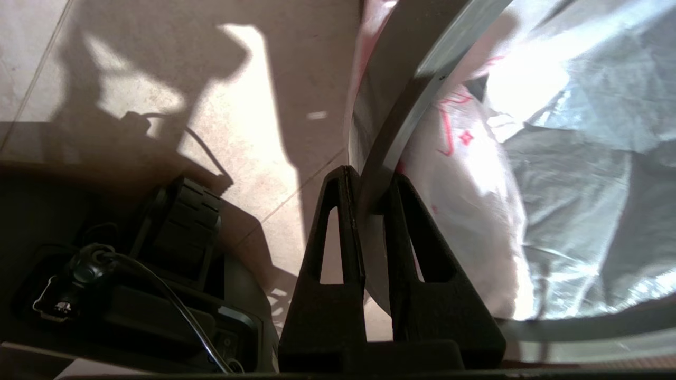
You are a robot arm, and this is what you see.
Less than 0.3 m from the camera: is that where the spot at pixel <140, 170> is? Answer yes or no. No.
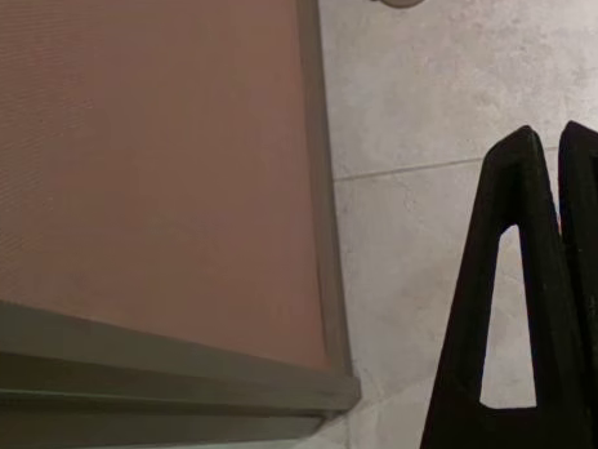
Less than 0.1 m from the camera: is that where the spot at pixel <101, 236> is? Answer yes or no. No.
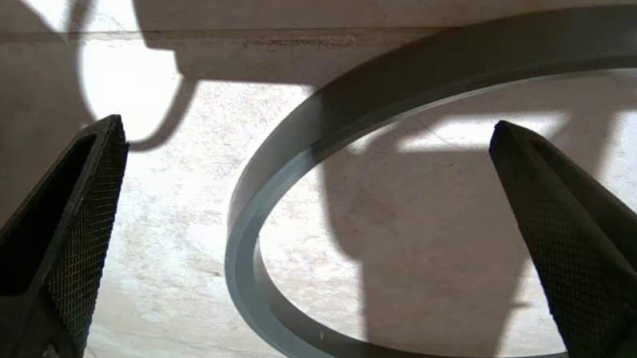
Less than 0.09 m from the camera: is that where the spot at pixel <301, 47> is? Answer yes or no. No.
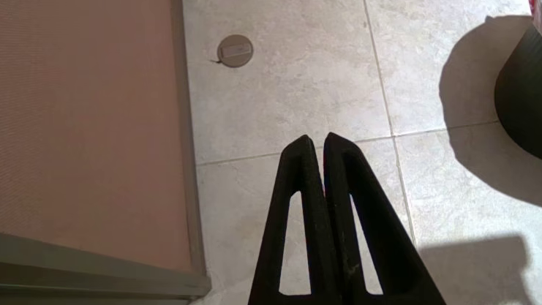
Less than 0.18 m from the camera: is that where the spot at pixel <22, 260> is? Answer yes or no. No.
